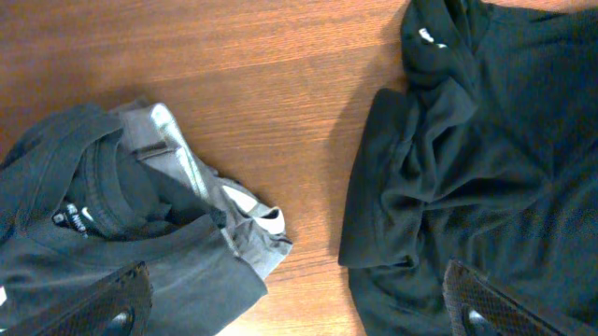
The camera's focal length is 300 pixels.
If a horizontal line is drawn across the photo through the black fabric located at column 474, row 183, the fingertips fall below it.
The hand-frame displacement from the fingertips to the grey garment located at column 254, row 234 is 5 centimetres to the left, 15 centimetres down and 20 centimetres forward.
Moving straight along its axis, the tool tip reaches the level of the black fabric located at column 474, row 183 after 24 centimetres.
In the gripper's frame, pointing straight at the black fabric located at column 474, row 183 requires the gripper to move down.
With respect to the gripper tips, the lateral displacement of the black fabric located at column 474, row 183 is 21 centimetres to the right.
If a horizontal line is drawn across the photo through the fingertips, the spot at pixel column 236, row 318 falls below it.
